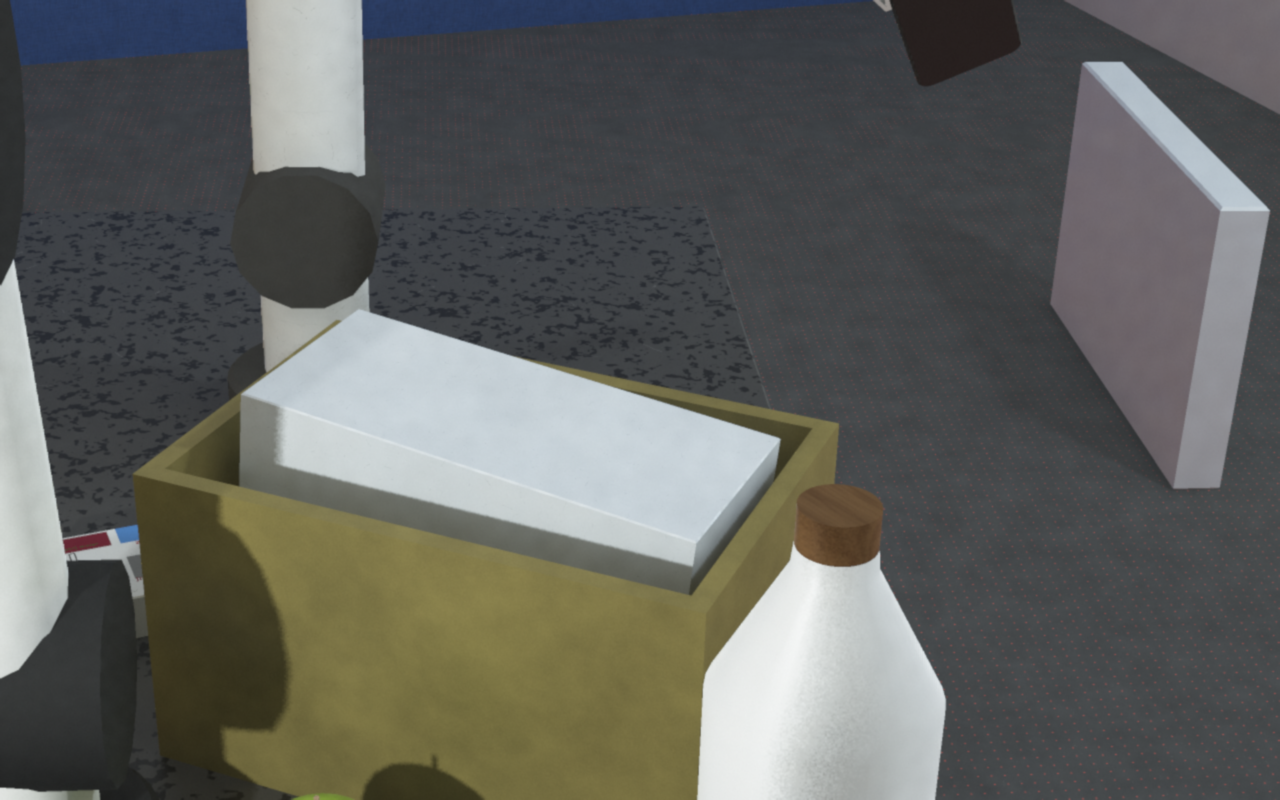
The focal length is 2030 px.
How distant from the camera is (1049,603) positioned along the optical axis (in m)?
2.449

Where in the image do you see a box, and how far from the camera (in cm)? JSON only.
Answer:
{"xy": [501, 453], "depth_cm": 99.0}

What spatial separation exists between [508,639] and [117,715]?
7.10 inches

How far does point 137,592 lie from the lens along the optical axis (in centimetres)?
116.1

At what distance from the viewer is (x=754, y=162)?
3782mm

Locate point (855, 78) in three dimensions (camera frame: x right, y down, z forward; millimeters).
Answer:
(451, -673, 4250)

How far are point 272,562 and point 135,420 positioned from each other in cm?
46.1

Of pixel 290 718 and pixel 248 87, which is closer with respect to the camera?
pixel 290 718

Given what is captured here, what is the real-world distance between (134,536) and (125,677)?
28.1 cm

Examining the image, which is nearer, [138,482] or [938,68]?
[138,482]

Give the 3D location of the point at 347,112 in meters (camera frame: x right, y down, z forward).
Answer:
(-0.188, -0.185, 1.305)

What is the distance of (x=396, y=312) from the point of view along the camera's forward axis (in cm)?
157.8

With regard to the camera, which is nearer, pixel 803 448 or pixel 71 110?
pixel 803 448

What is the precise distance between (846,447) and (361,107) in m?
1.560

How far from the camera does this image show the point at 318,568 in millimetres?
974

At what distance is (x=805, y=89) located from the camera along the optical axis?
4.175m

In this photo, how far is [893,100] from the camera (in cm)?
412.8

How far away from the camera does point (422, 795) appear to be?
101.1 cm
